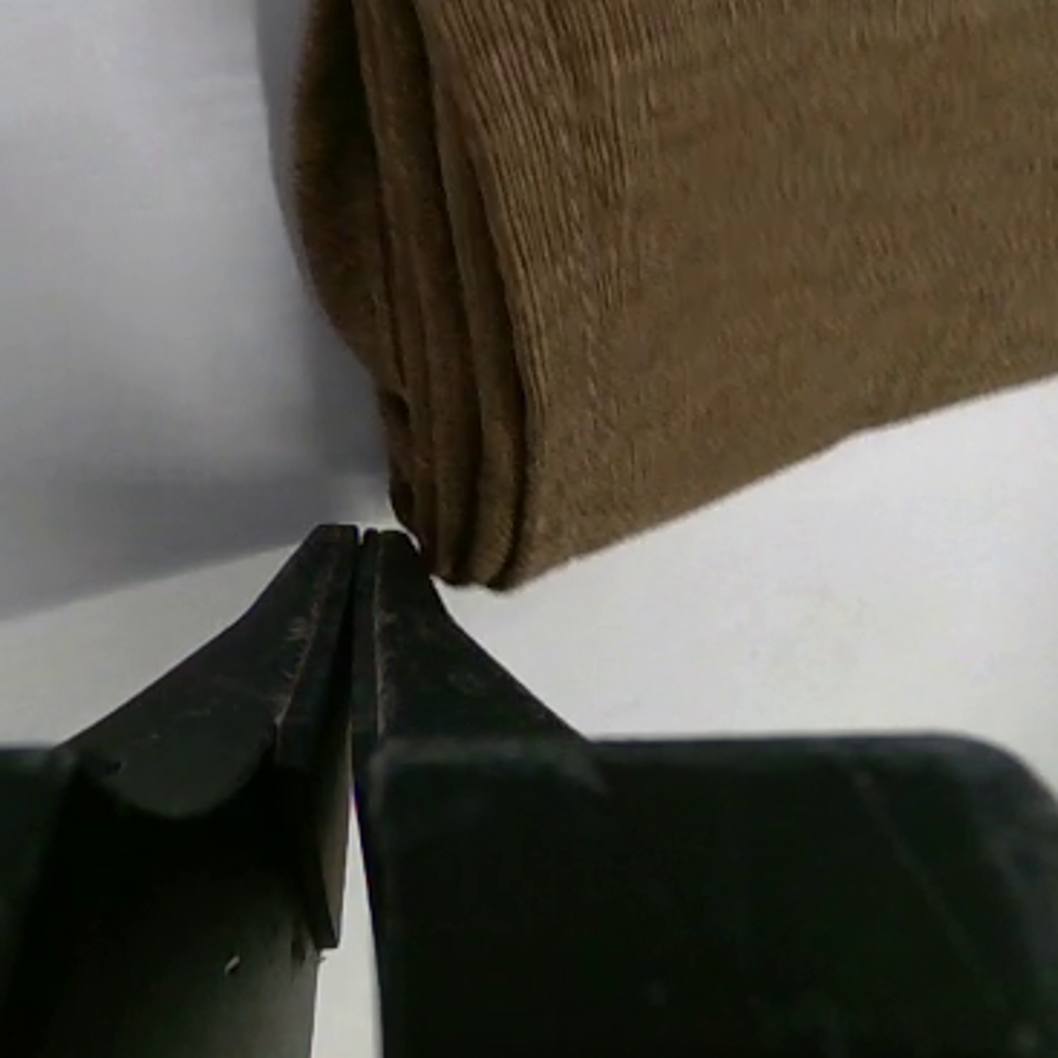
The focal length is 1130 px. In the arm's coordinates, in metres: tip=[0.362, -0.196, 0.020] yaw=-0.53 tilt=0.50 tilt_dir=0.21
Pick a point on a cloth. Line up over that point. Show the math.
Cloth: at (750, 145)
Going straight down, the gripper lands at: (341, 517)
Offset right in the picture ≈ 0.034 m
Offset up in the picture ≈ 0.057 m
Picture right, in the arm's axes = (cos(yaw), sin(yaw)) = (cos(-0.53), sin(-0.53)) = (0.863, -0.506)
Picture up, in the arm's axes = (-sin(yaw), cos(yaw)) = (0.506, 0.863)
Move = offset right × picture right + offset up × picture up = 0.034 × (0.863, -0.506) + 0.057 × (0.506, 0.863) = (0.058, 0.032) m
Target = tip + move = (0.362, -0.196) + (0.058, 0.032) = (0.420, -0.164) m
Distance to move = √(0.058² + 0.032²) = 0.066 m
Lined up to begin with (within 0.02 m)? 0.066 ≥ 0.02, so no
